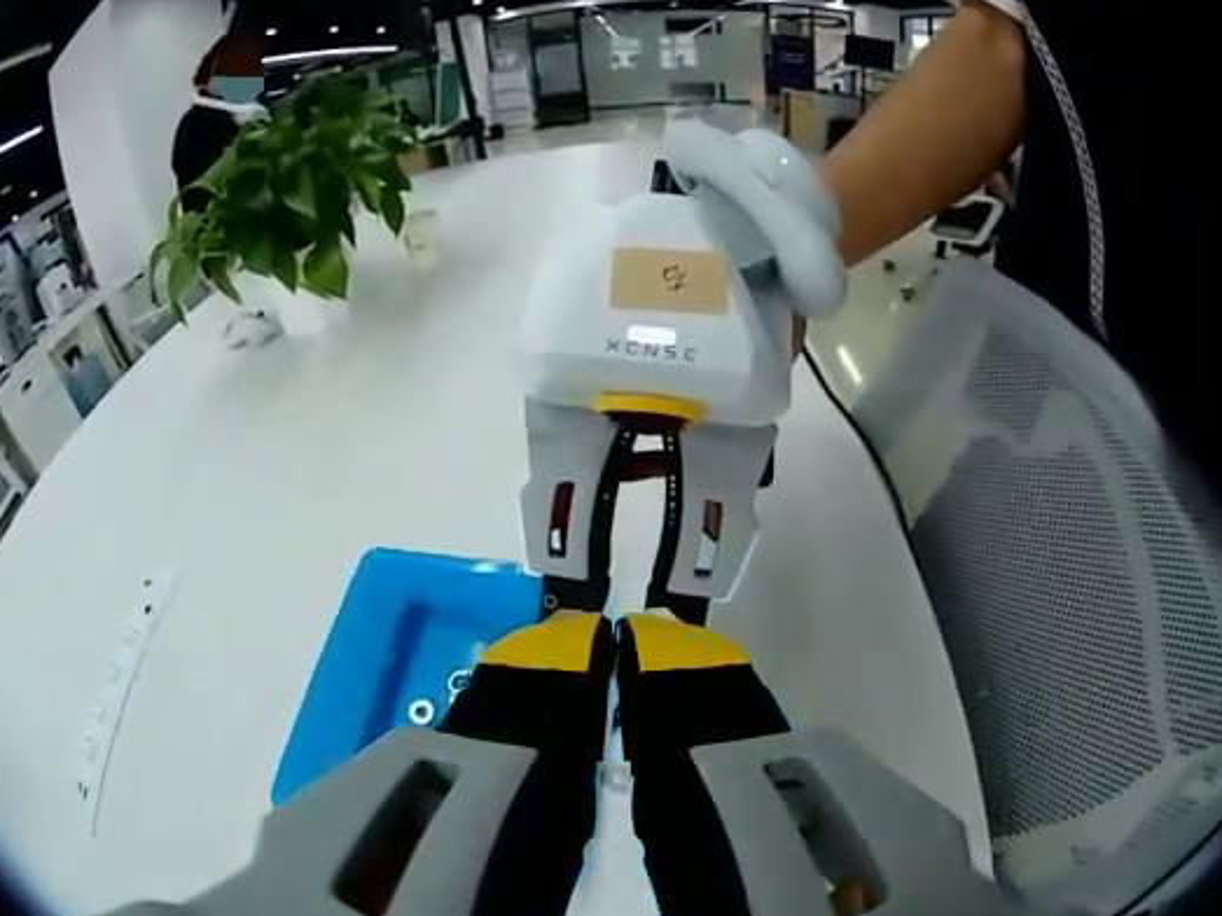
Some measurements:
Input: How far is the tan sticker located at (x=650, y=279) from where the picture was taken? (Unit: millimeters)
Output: about 107 millimeters
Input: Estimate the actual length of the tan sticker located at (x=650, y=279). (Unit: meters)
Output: about 0.025 meters
